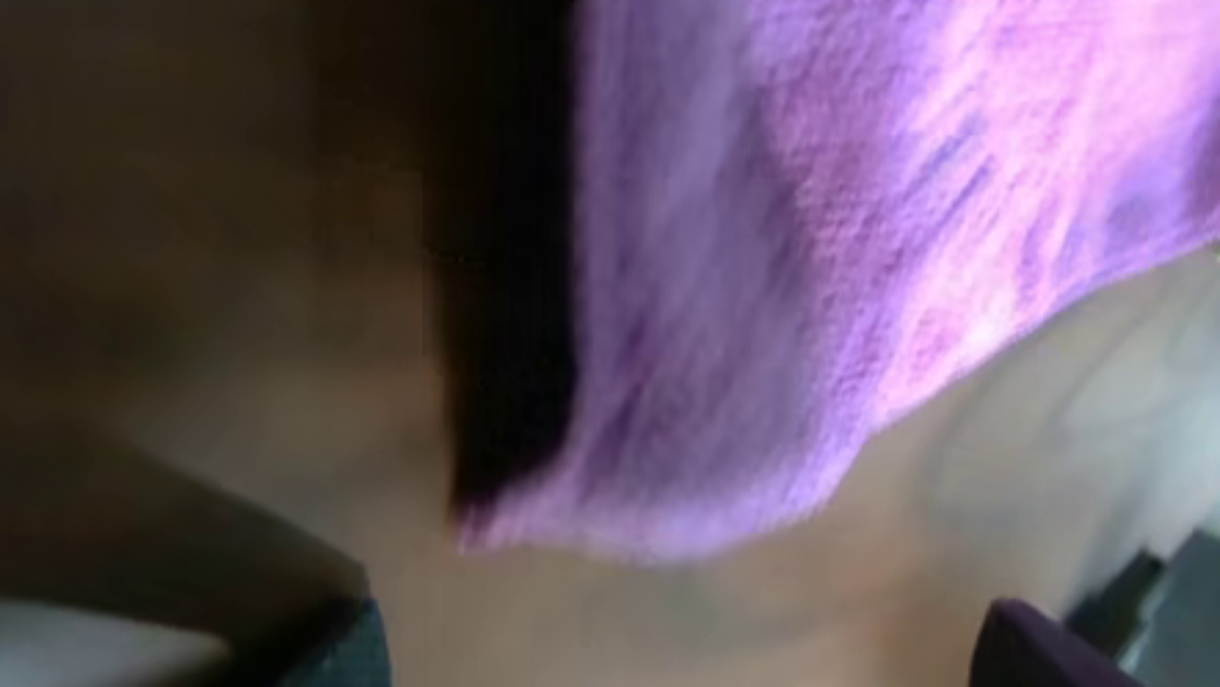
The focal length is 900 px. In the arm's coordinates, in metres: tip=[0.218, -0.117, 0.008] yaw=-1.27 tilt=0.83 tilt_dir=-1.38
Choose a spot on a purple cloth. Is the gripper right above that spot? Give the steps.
Purple cloth: at (953, 75)
Where the gripper would land: (509, 525)
Offset right in the picture ≈ 0.072 m
Offset up in the picture ≈ 0.044 m
Picture right, in the arm's axes = (cos(yaw), sin(yaw)) = (cos(-1.27), sin(-1.27)) = (0.296, -0.955)
Picture up, in the arm's axes = (-sin(yaw), cos(yaw)) = (0.955, 0.296)
Move = offset right × picture right + offset up × picture up = 0.072 × (0.296, -0.955) + 0.044 × (0.955, 0.296) = (0.063, -0.056) m
Goal = tip + move = (0.218, -0.117) + (0.063, -0.056) = (0.281, -0.173) m
Distance to move = √(0.063² + (-0.056)²) = 0.084 m
Lined up (within 0.02 m)? 0.084 ≥ 0.02, so no
